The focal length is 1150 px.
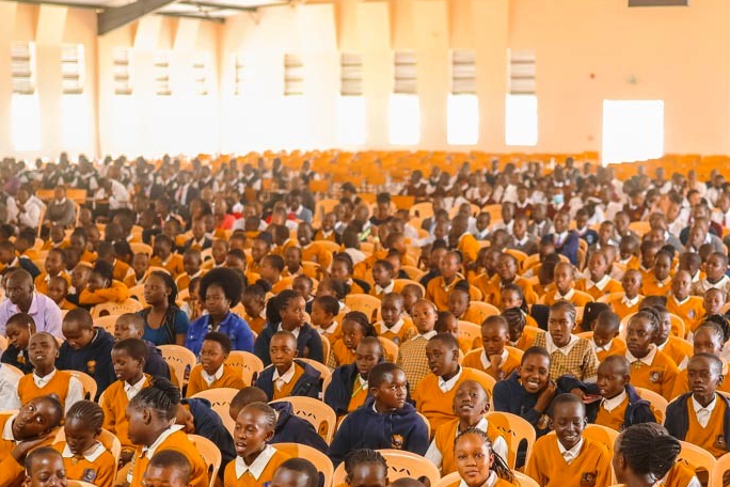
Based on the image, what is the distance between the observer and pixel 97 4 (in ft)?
97.2

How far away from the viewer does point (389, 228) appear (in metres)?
13.4

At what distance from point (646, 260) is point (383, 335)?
3.63 meters

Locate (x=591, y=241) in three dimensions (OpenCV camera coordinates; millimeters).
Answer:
(2720, -22, 13651)

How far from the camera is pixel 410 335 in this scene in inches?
335

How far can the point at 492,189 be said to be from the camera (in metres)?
19.8

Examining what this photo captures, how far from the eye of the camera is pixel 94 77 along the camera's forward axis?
100 ft

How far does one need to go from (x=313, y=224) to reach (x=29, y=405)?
1014cm

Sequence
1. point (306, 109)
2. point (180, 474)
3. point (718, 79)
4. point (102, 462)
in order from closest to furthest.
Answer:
point (180, 474) → point (102, 462) → point (718, 79) → point (306, 109)

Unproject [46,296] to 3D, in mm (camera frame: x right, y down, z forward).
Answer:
(-2665, 450, 9908)

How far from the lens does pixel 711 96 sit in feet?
90.9

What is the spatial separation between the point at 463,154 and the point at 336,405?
22.1m

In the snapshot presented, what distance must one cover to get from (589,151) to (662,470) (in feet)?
82.6

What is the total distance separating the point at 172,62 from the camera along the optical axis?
3337cm

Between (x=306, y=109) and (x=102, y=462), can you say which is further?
(x=306, y=109)

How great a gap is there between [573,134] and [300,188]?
1195 centimetres

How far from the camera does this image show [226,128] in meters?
34.9

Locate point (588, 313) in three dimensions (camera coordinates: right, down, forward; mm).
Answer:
(1742, 543, 8847)

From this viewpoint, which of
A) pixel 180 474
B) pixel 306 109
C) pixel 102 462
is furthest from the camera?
pixel 306 109

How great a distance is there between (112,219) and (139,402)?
9.80 metres

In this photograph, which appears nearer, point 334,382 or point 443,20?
point 334,382

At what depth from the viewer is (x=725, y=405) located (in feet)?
20.3

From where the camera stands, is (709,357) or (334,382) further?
(334,382)
